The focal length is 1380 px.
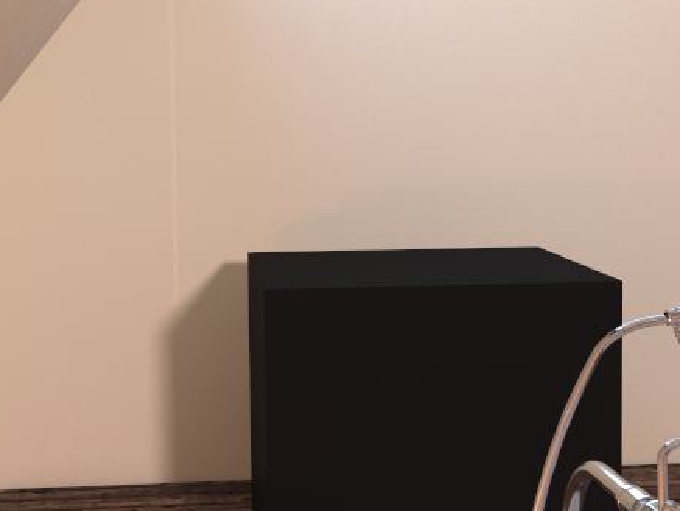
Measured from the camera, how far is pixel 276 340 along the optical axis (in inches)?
129

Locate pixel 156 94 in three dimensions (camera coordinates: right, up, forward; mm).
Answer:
(-572, 502, 4269)

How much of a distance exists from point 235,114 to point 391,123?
494mm

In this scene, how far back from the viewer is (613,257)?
450cm

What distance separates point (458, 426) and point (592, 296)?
450 millimetres

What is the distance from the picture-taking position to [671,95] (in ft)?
14.6

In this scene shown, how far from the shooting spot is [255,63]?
429cm

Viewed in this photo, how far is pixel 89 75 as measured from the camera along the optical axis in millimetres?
4242

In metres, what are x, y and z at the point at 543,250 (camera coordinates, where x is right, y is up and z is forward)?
(0.60, 0.02, 4.05)

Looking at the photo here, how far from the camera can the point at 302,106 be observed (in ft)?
14.2

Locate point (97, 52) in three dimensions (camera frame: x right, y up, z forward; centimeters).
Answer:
(-75, 63, 424)

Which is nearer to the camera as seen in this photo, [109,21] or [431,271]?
[431,271]

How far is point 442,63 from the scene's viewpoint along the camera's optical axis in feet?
14.3

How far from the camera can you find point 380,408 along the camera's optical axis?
3.33m

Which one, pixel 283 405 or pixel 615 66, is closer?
pixel 283 405

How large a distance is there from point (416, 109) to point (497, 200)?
1.29ft

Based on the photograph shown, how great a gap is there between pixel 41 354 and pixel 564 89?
6.10 ft

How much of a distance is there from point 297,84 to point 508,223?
81cm

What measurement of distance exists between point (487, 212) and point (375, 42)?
0.65 meters

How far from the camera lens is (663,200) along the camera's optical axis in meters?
4.50

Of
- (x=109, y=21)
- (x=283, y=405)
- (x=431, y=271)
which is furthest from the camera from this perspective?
(x=109, y=21)

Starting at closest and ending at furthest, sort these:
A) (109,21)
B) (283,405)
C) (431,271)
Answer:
(283,405), (431,271), (109,21)

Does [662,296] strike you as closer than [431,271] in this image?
No
